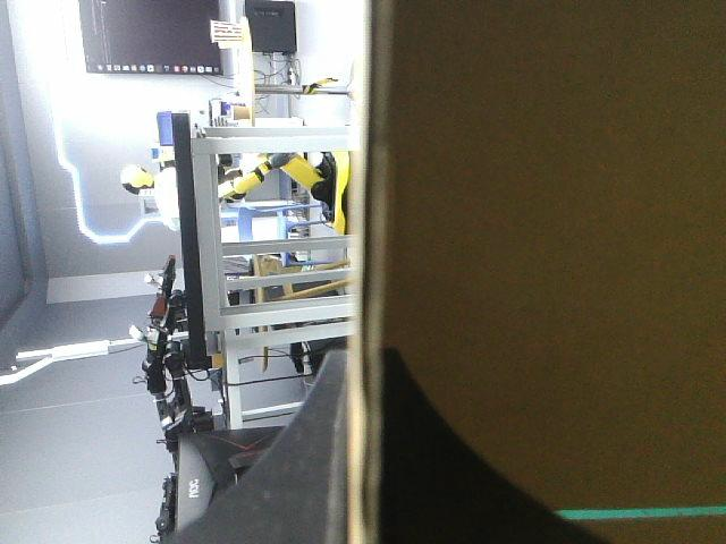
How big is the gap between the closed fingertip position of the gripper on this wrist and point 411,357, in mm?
14

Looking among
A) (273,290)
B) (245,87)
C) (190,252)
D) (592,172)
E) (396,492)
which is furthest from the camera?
(245,87)

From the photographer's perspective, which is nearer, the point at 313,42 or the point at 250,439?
the point at 250,439

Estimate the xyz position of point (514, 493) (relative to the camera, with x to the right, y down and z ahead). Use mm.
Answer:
(19, 30, 67)

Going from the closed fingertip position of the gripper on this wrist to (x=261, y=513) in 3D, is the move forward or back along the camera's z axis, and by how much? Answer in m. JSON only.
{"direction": "back", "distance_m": 0.056}

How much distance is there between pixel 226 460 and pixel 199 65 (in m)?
4.093

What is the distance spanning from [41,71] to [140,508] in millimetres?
3716

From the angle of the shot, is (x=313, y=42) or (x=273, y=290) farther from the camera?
(x=313, y=42)

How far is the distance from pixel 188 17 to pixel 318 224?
2451mm

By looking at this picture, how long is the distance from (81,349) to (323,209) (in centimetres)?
187.6

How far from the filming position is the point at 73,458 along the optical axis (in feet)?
8.892

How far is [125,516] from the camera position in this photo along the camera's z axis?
2380mm

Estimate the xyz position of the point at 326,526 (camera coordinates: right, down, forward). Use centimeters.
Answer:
(-0.3, 3.0, 6.0)

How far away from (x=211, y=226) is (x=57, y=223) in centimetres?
398.4

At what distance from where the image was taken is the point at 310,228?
3.731 meters

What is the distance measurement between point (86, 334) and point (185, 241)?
127.40 inches

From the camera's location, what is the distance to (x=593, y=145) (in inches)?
4.73

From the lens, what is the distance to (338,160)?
10.714 ft

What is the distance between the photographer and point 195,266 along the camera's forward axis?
1608 mm

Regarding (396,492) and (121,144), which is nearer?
(396,492)

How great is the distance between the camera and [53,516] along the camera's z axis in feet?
7.833

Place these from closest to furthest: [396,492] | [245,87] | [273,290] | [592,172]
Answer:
[396,492]
[592,172]
[273,290]
[245,87]

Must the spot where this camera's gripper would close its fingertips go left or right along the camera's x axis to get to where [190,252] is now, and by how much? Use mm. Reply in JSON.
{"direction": "left", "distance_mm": 478}

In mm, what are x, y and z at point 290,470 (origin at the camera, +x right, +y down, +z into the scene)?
(-9, 30, 74)

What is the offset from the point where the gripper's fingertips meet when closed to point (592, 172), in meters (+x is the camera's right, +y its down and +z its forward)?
(0.048, -0.047, 0.001)

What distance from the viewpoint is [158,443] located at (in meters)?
2.785

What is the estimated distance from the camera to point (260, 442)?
181.2cm
